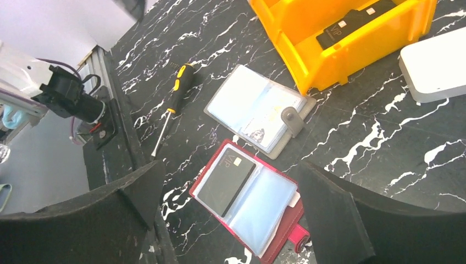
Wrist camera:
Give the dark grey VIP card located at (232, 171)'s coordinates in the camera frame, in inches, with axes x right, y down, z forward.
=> [-0.1, 2.1, 13.3]
